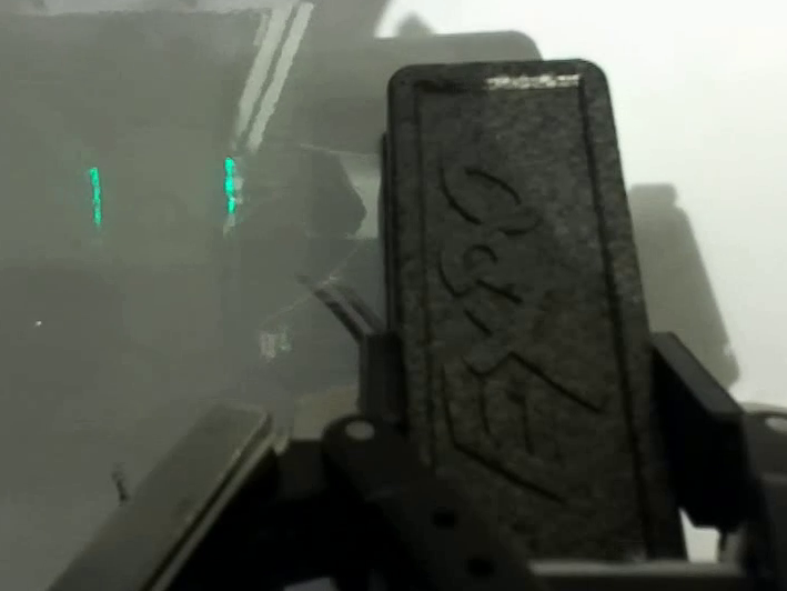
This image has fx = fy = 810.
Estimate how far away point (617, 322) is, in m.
0.164
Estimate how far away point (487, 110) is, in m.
0.184
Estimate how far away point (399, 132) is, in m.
0.181
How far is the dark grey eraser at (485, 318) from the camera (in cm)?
16.5
